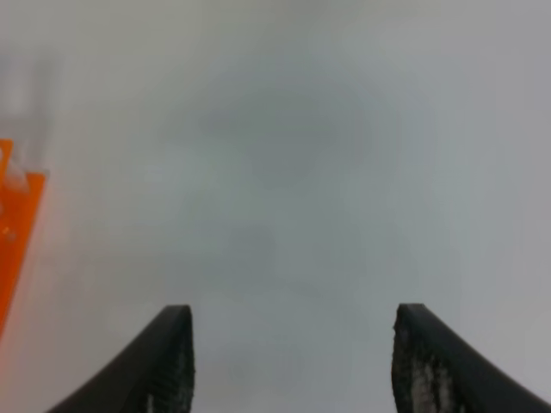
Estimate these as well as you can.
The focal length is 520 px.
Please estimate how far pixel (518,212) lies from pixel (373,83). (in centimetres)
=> The actual distance between pixel (518,212) and pixel (373,83) is close to 14.8 centimeters.
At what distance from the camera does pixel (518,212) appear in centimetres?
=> Pixel (518,212) sits 37.5 centimeters from the camera.
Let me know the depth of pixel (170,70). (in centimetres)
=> Pixel (170,70) has a depth from the camera of 43.4 centimeters.
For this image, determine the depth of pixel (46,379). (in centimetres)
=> From the look of it, pixel (46,379) is 33.2 centimeters from the camera.
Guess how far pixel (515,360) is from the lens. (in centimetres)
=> The distance between the lens and pixel (515,360) is 33.2 centimeters.
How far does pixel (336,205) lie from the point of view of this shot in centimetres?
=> The distance from the camera to pixel (336,205) is 38.0 centimeters.
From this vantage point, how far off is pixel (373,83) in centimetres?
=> The camera's distance to pixel (373,83) comes out to 42.5 centimeters.
